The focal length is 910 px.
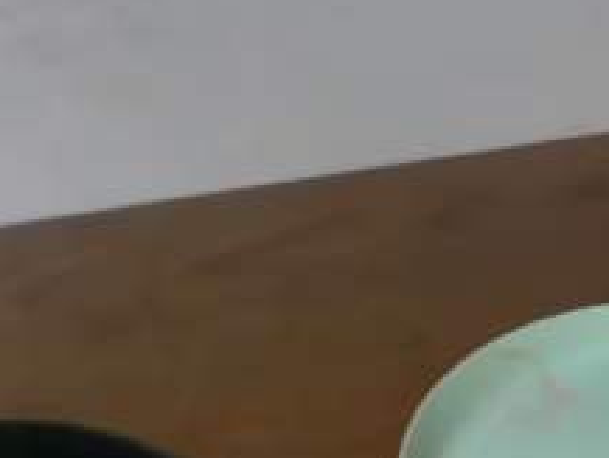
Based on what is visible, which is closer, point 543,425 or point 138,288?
point 543,425

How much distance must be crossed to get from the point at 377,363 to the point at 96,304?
186 mm

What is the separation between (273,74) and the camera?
1.979 ft

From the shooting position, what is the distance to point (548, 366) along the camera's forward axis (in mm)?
368

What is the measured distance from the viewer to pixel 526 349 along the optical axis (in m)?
0.368

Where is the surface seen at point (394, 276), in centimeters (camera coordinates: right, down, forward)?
(5.0, 2.6, 49.4)

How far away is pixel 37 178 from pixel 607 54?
0.382 metres

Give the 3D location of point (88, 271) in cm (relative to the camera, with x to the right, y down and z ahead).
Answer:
(-12.2, 2.6, 58.3)

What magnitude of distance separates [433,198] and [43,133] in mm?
253

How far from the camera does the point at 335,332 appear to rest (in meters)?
0.460

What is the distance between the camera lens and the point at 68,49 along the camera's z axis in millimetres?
610

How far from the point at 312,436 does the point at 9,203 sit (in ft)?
1.143

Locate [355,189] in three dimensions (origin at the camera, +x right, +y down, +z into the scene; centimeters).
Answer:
(3.5, -2.5, 60.6)

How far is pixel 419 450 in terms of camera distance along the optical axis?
1.087 ft

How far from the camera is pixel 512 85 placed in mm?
591

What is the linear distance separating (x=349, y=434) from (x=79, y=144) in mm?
328

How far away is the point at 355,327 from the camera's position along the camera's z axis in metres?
0.461

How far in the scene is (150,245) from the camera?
0.597 meters

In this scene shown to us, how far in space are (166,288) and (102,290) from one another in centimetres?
3.9
